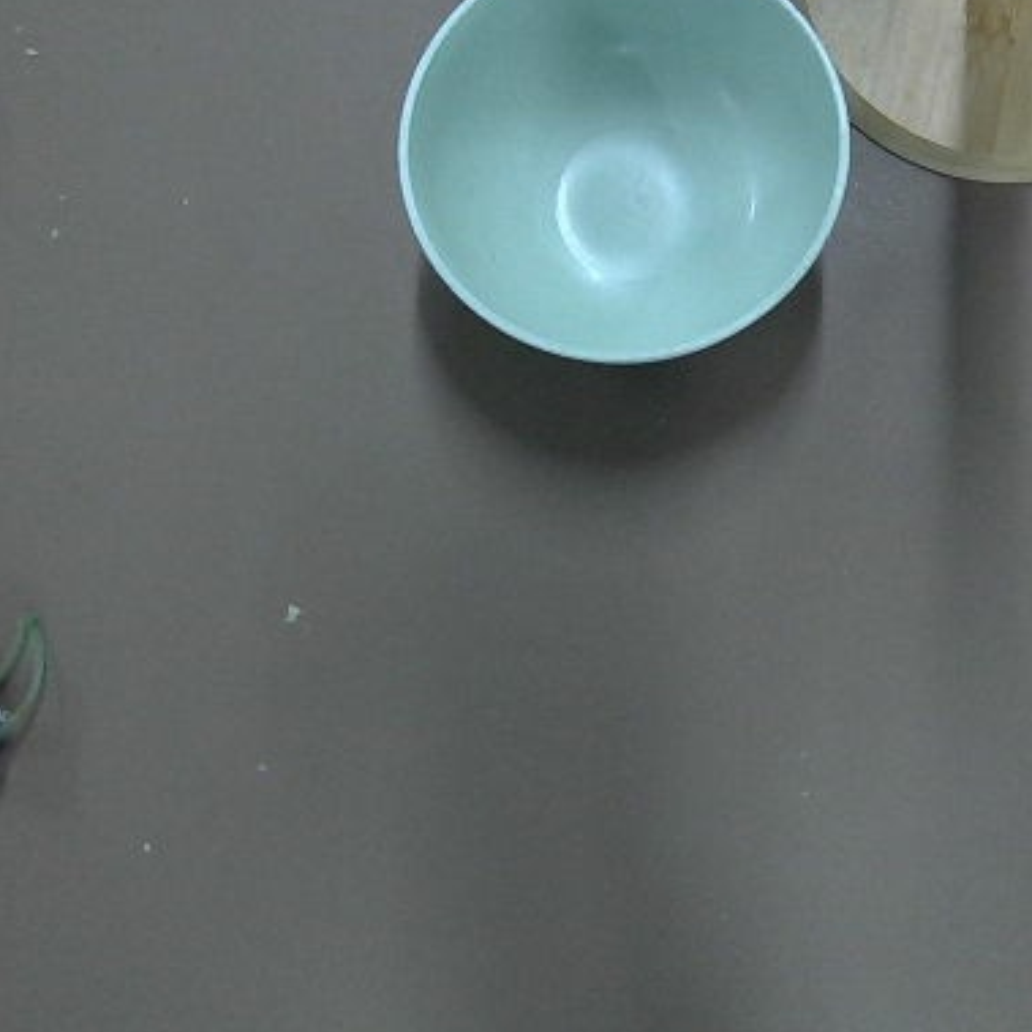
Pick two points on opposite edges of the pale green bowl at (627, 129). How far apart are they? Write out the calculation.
Actual size: about 13.3 cm
Edges: (398, 149), (848, 149)
Size in pixels = 848 - 398 = 450 px
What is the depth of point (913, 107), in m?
0.42
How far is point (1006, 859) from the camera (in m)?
0.39
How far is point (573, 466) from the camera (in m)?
0.41
